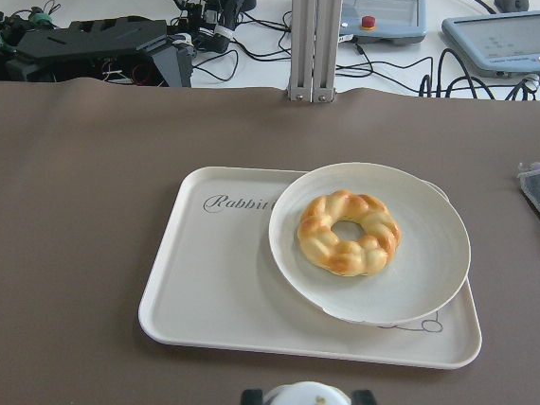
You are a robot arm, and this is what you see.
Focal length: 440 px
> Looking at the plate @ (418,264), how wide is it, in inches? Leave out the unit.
8
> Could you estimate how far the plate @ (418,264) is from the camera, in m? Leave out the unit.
0.44
